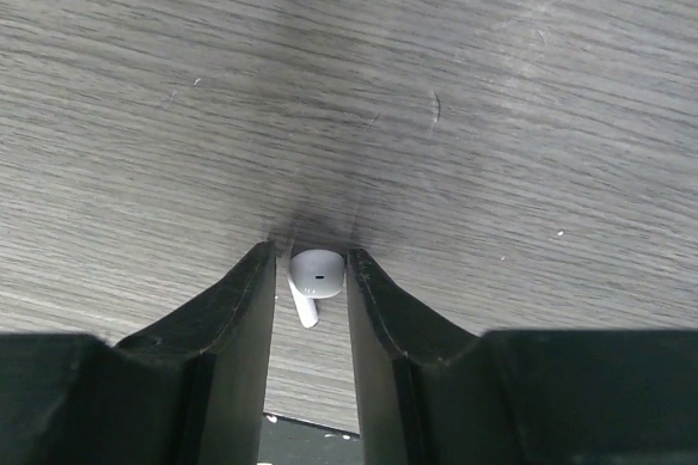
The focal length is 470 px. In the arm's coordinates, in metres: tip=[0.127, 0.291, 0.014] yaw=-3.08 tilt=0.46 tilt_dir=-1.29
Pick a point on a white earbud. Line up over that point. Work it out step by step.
White earbud: pixel (317, 270)
Where the gripper would land: (308, 257)
Error right in the image: about 0.004 m
Error up in the image: about 0.000 m
Image right, in the arm's axes = (cos(yaw), sin(yaw)) = (cos(-3.08), sin(-3.08)) = (-0.998, -0.062)
Image up, in the arm's axes = (-sin(yaw), cos(yaw)) = (0.062, -0.998)
Move = error right * image right + error up * image up = 0.004 * (-0.998, -0.062) + 0.000 * (0.062, -0.998) = (-0.004, 0.000) m
Target = tip + move = (0.127, 0.291) + (-0.004, 0.000) = (0.123, 0.291) m
Distance to move = sqrt((-0.004)^2 + 0.000^2) = 0.004 m
Lined up already (within 0.02 m)? 0.004 < 0.02, so yes
